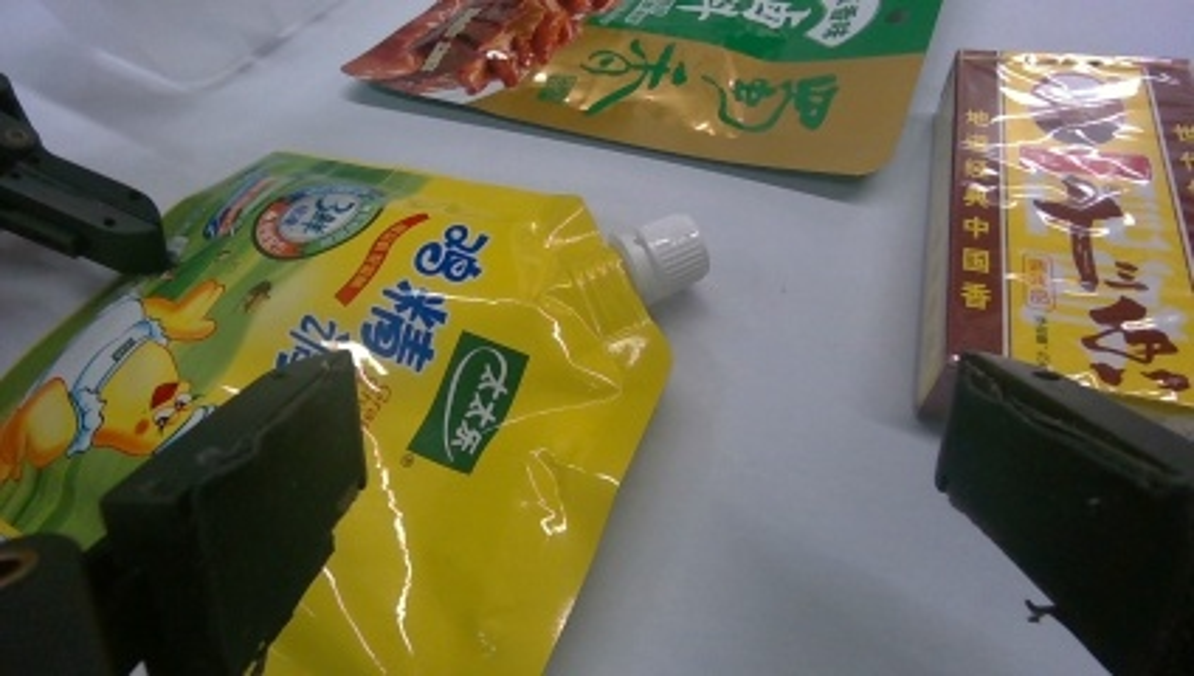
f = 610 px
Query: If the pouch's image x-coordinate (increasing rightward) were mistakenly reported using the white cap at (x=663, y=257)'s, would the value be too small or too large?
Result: too large
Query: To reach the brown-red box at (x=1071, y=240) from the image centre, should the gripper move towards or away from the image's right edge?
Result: towards
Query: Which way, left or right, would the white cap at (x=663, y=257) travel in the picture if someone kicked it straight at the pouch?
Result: left
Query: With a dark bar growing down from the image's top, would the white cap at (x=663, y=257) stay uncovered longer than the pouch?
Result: no
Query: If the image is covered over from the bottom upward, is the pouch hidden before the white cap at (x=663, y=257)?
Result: yes
